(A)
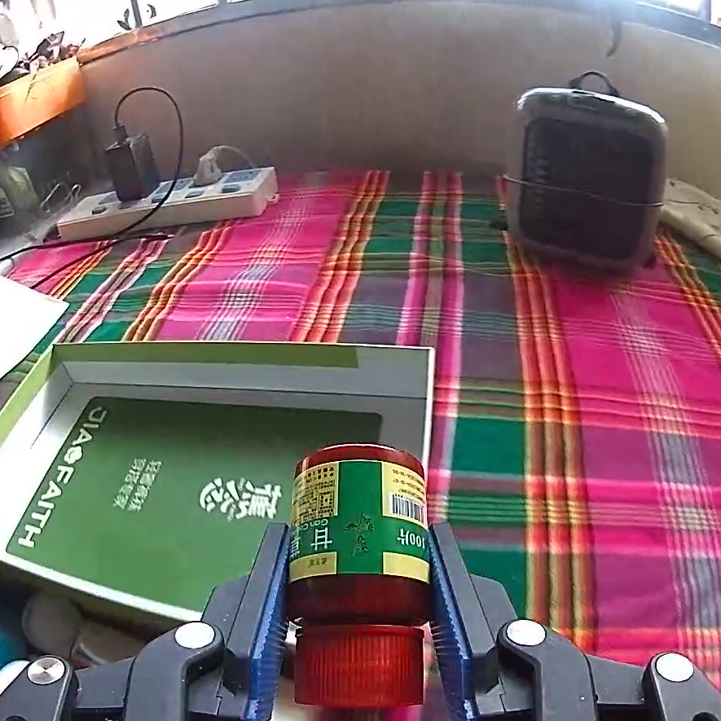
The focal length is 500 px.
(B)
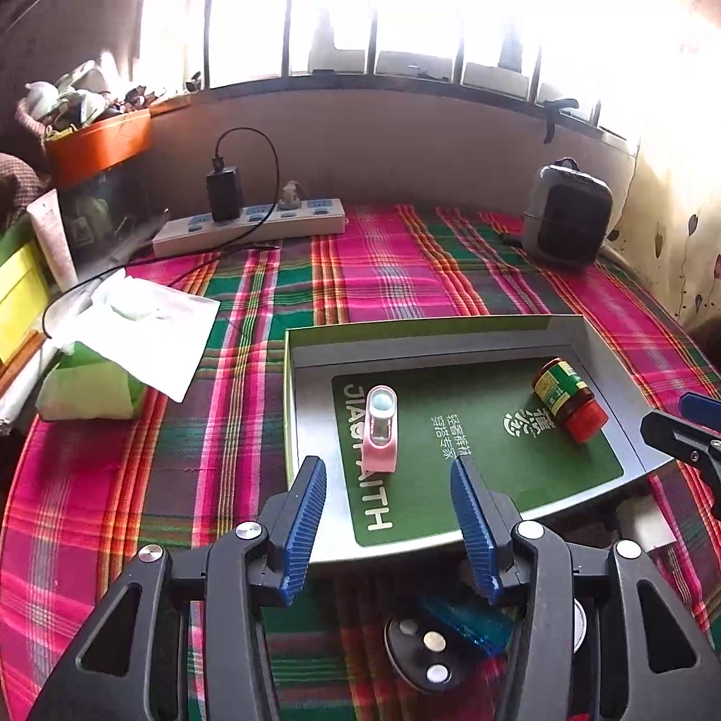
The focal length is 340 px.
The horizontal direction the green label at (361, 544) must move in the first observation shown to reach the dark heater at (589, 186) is right.
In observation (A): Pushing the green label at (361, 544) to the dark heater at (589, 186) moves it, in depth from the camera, farther
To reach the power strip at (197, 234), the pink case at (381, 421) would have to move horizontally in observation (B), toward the left.
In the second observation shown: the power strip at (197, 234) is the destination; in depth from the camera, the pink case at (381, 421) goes farther
